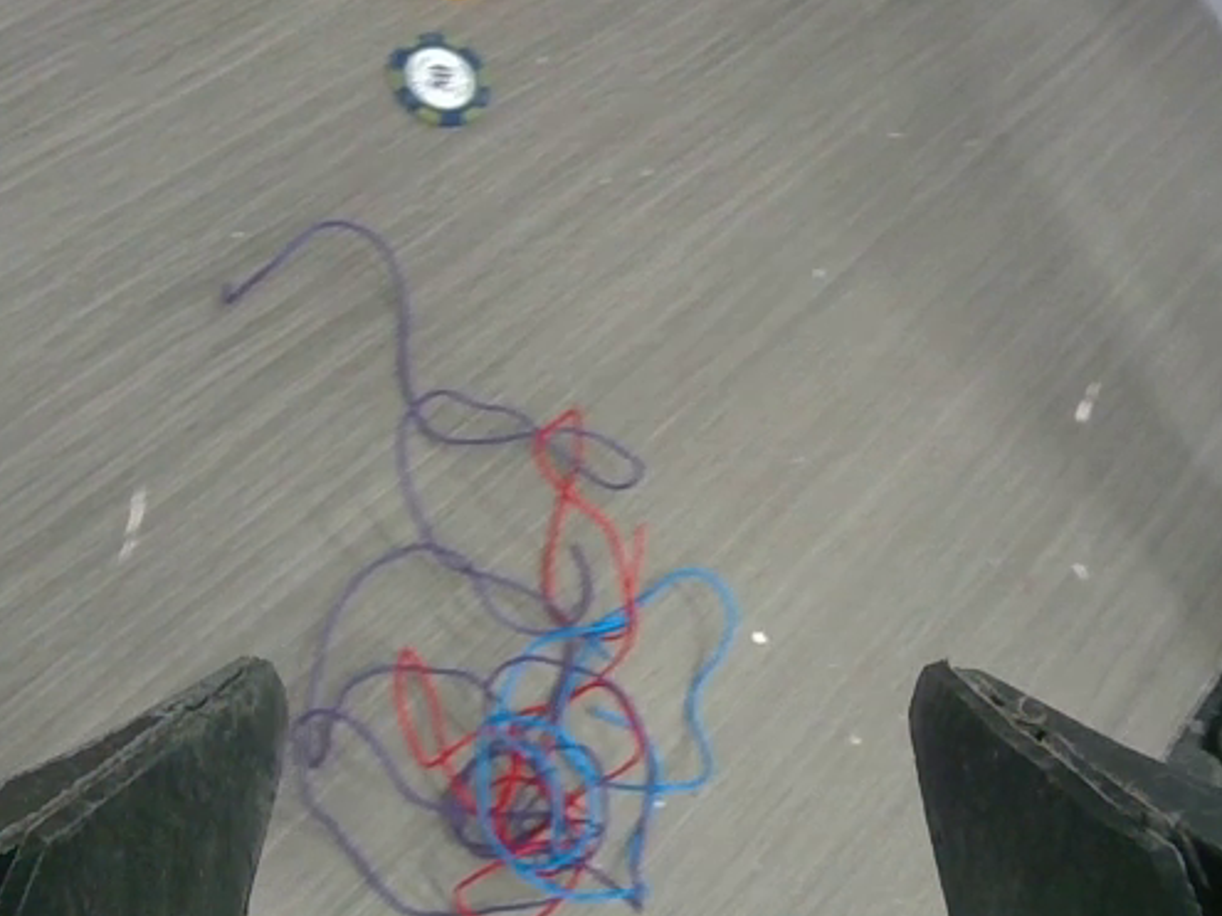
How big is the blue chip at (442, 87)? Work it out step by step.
Real size ≈ 3.8 cm
Endpoints: (417, 41), (462, 124)
Size in the image = √((462 − 417)² + (124 − 41)²) = 94 px
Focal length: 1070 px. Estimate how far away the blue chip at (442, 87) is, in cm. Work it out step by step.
Distance = focal length × real size ÷ size in the image = 1070 × 3.8 ÷ 94 = 43.3 cm
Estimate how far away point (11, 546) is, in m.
0.341
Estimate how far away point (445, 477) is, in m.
0.403
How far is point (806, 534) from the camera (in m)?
0.464
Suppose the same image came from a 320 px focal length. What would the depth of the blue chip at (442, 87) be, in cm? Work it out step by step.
Distance = focal length × real size ÷ size in the image = 320 × 3.8 ÷ 94 = 12.9 cm
